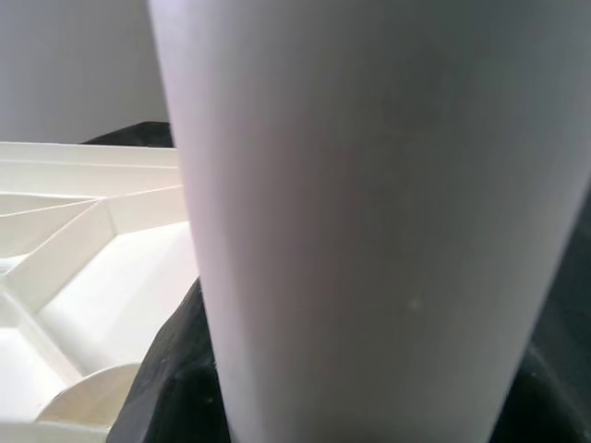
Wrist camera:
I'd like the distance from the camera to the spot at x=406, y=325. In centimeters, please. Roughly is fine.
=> 5 centimeters
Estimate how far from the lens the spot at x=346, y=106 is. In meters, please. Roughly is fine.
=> 0.04 meters
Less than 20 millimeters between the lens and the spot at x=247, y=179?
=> no
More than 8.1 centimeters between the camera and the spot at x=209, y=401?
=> no
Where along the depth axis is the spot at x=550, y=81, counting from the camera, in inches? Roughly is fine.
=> 2 inches
